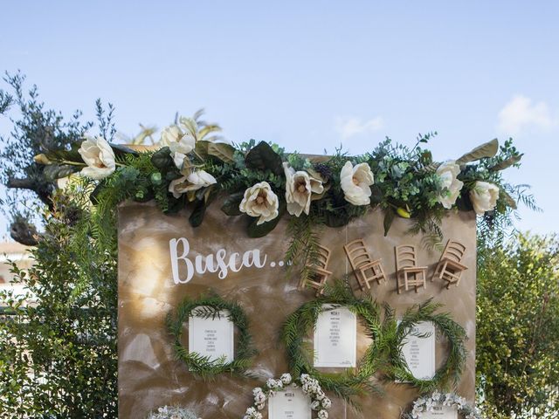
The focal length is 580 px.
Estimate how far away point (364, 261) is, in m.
3.025
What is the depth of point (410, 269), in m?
3.090
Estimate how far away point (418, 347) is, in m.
3.104
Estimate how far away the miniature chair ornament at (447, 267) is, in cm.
314.5
